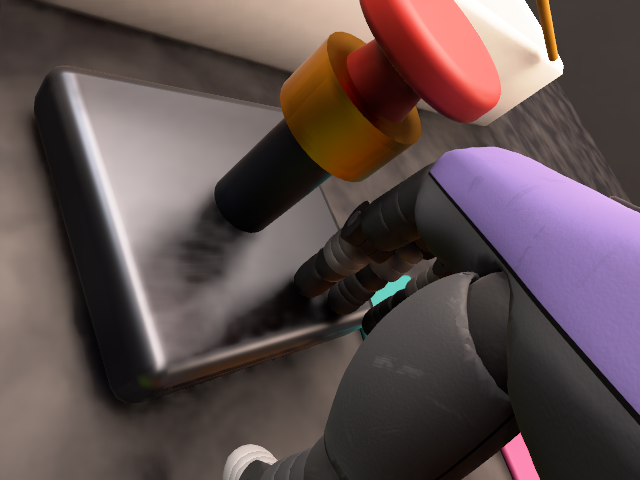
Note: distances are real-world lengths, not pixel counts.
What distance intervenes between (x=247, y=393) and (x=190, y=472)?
3.7 cm

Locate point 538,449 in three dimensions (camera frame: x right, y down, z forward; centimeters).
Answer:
(2.9, 2.8, 6.7)

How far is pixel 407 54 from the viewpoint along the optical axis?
12.1cm

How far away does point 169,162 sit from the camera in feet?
0.60

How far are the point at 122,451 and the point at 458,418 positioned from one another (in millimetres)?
117

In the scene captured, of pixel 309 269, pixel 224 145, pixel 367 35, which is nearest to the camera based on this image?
pixel 309 269

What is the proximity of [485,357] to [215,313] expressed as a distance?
10.7 centimetres

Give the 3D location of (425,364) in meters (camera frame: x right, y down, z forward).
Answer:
(0.017, 0.020, 0.081)

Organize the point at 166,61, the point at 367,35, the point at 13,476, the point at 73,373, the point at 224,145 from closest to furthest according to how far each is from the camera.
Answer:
the point at 13,476
the point at 73,373
the point at 224,145
the point at 166,61
the point at 367,35

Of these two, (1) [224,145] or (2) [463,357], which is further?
(1) [224,145]

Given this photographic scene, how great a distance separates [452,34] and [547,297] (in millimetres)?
90

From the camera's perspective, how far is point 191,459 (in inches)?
6.58

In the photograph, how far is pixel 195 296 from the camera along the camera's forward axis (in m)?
0.16

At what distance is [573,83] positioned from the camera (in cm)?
129.3

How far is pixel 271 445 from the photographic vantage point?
0.19 meters

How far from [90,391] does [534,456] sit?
13.4 cm

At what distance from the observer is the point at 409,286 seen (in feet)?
0.62

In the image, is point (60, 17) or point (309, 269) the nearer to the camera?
point (309, 269)

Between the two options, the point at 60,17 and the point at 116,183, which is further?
the point at 60,17

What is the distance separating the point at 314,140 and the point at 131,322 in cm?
7.7

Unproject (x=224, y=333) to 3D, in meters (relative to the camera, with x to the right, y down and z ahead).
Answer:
(-0.032, 0.031, 0.165)

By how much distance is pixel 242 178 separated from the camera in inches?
7.04

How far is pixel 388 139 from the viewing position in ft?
0.47
